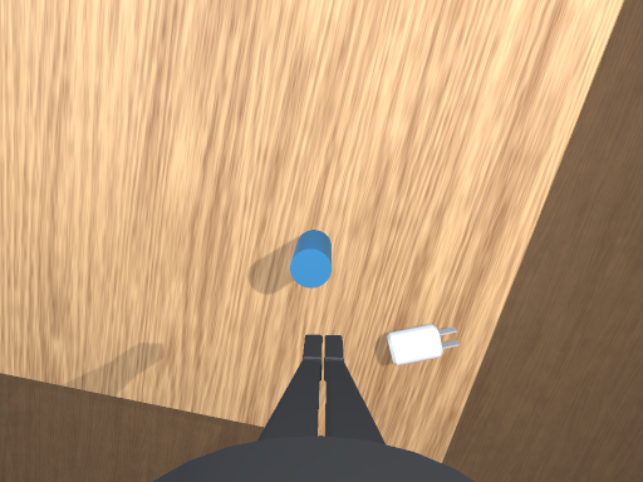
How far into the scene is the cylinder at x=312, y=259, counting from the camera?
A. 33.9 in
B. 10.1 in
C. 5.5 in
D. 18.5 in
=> B.
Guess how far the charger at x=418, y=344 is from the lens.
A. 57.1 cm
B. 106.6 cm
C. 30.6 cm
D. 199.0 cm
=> C.
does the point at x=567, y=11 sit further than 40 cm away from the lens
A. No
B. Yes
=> A.
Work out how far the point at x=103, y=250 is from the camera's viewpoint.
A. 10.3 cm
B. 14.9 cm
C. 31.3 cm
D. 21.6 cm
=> C.
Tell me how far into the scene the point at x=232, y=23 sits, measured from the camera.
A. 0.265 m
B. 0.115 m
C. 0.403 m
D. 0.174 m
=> A.
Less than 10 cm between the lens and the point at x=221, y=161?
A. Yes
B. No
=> B.
